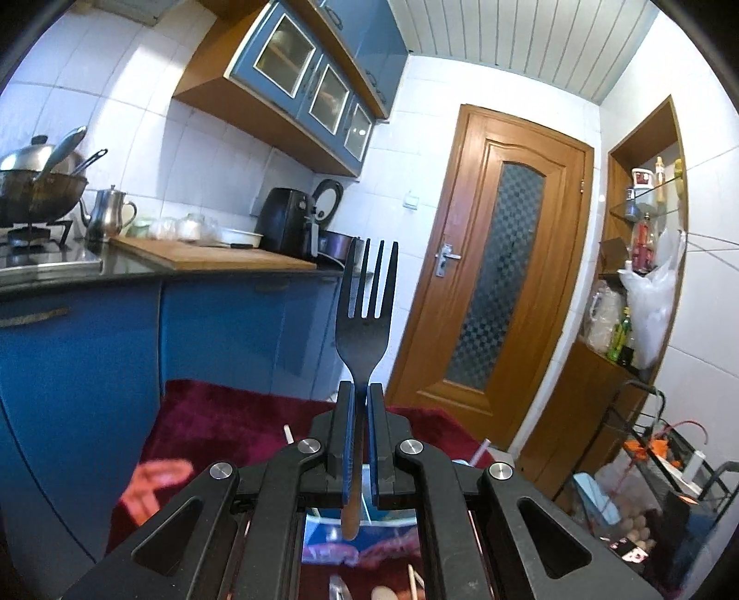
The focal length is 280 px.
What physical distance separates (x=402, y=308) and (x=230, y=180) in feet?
3.636

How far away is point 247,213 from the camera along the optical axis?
1.234 m

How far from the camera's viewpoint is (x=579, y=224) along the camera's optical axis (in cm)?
118.3

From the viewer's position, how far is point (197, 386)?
44.4 cm

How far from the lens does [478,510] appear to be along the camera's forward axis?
0.201 ft

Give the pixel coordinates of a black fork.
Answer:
(366, 322)

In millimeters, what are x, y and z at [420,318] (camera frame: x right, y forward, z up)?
(312, 1534, -13)

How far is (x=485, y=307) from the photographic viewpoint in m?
1.430

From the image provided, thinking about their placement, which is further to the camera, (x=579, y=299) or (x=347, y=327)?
(x=579, y=299)

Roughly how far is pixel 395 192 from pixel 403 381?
42.59 inches

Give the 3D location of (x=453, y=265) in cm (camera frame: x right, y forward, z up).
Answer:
(47.8, 144.0, 26.5)

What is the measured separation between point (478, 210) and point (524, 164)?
1.367 feet

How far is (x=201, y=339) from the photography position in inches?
23.17

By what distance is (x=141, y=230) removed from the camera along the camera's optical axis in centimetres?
65.5

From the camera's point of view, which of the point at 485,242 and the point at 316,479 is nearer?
the point at 316,479

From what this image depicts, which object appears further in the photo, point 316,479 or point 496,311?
point 496,311

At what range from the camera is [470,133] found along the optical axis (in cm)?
129.7

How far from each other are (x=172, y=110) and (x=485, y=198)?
1504 millimetres
